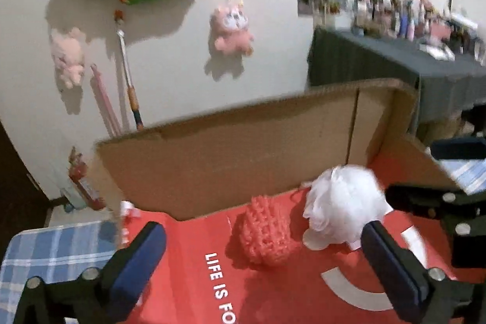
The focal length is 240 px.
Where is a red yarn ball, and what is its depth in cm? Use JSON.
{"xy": [265, 228], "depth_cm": 21.0}
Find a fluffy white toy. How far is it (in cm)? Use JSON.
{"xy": [346, 198], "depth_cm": 22.2}
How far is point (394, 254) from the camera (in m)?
0.080
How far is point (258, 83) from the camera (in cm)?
119.3
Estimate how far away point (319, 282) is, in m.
0.216
